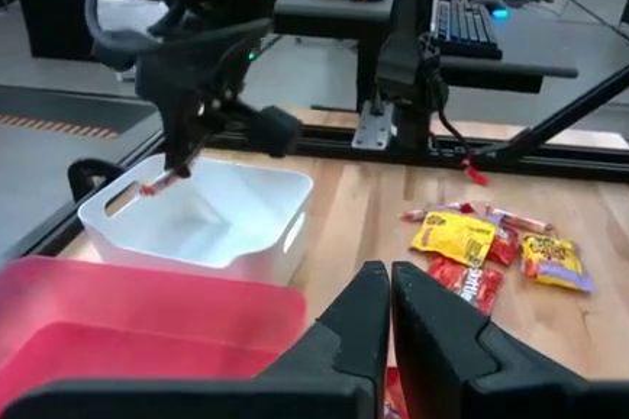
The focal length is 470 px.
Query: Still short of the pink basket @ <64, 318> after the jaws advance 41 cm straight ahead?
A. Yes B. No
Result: B
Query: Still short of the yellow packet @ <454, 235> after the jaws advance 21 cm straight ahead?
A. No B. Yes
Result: B
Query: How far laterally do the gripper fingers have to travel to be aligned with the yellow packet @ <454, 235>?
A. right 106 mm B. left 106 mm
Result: A
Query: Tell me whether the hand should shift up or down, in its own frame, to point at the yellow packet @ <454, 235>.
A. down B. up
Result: A
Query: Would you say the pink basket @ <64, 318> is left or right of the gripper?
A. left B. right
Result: A
